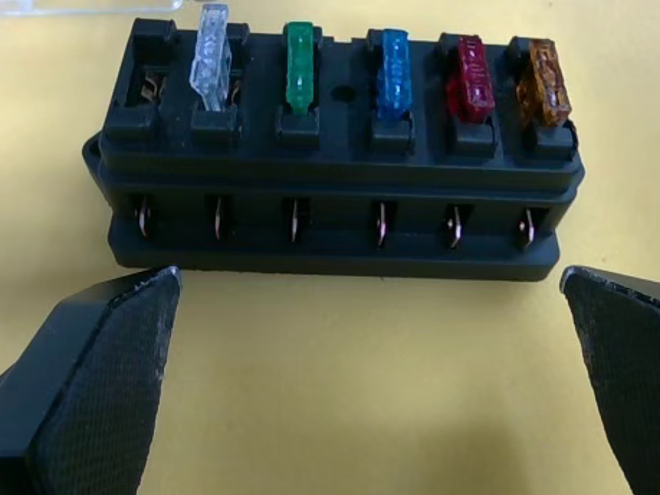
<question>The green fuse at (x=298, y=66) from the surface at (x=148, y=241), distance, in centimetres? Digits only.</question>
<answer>4.6</answer>
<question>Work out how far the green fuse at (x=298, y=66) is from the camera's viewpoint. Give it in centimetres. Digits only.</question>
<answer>10.6</answer>
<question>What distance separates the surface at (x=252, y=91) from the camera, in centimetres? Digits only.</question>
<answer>11.1</answer>
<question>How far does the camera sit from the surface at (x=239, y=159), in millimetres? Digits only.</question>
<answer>103</answer>
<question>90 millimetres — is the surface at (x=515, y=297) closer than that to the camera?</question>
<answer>no</answer>
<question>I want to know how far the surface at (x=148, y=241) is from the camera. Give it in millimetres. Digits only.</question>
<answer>114</answer>
